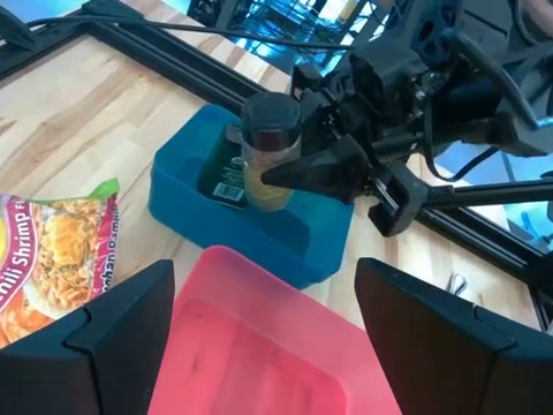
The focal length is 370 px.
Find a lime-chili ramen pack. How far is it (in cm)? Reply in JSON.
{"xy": [21, 265], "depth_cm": 23.9}
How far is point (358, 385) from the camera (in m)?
0.318
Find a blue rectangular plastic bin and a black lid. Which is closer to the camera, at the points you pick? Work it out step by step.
Blue rectangular plastic bin: at (300, 238), depth ≈ 41.8 cm
Black lid: at (272, 114), depth ≈ 28.0 cm
Depths: 28.0 < 41.8
Answer: black lid
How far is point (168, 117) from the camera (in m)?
0.461
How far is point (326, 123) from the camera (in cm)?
33.5
